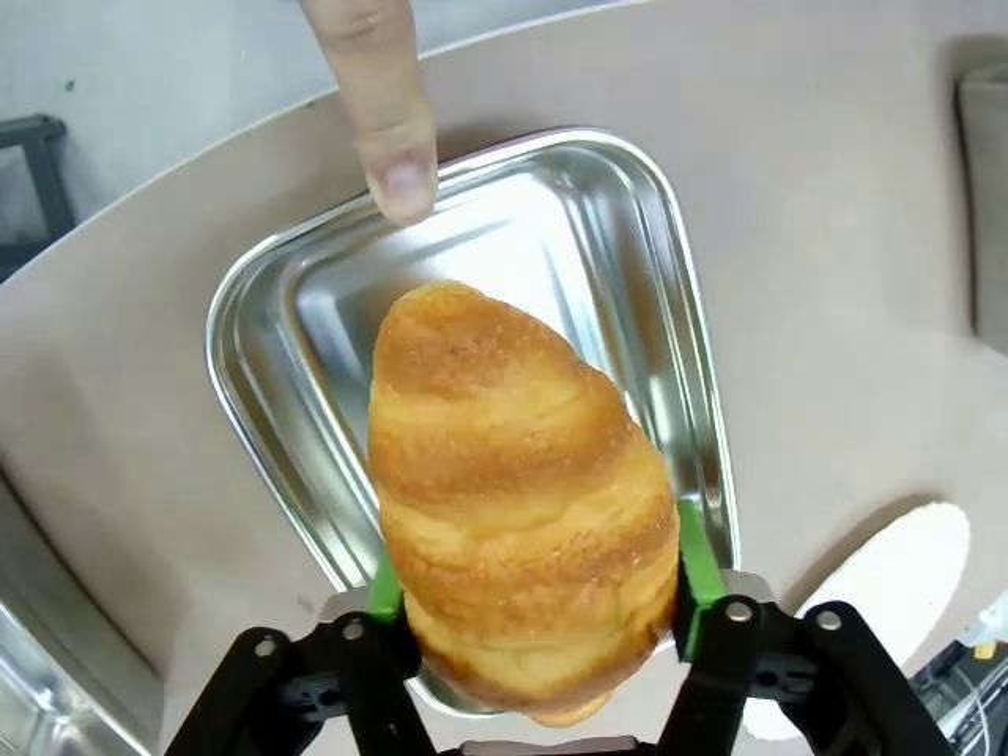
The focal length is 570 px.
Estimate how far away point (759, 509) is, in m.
0.263
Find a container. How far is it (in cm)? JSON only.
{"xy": [662, 300], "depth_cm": 15.7}
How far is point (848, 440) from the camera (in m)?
0.263
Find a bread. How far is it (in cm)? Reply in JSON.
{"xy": [520, 504], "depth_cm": 9.1}
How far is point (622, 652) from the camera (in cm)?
10.3
